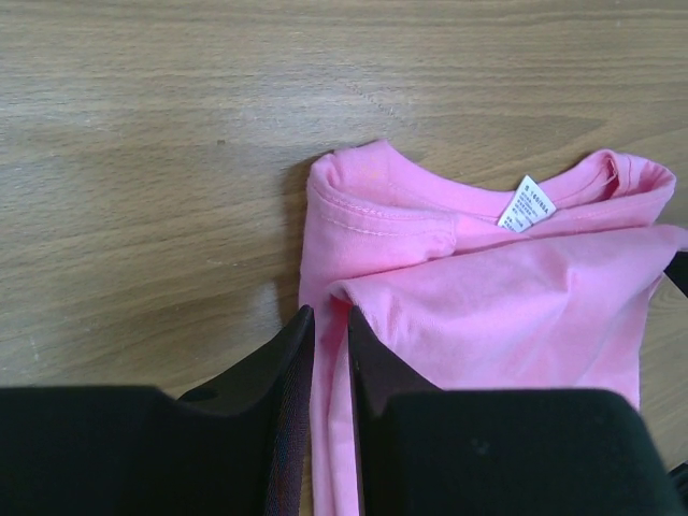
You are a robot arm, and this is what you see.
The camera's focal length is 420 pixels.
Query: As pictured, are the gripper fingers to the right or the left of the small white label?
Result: left
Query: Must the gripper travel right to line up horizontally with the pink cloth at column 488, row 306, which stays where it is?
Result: Yes.
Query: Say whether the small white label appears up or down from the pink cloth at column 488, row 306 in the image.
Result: up
